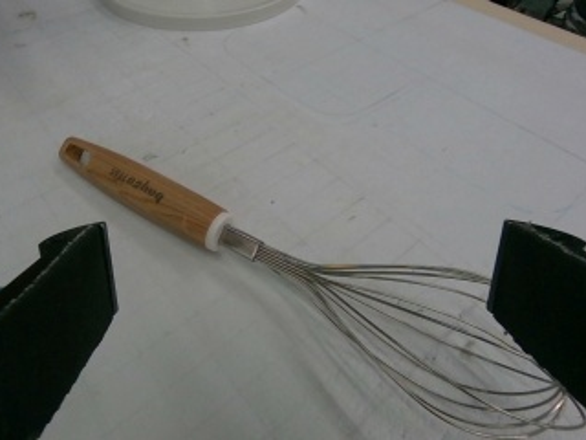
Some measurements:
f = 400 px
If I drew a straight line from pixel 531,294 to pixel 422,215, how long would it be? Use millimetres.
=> 145
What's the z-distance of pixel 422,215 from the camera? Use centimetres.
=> 22.6
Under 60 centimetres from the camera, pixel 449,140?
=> Yes
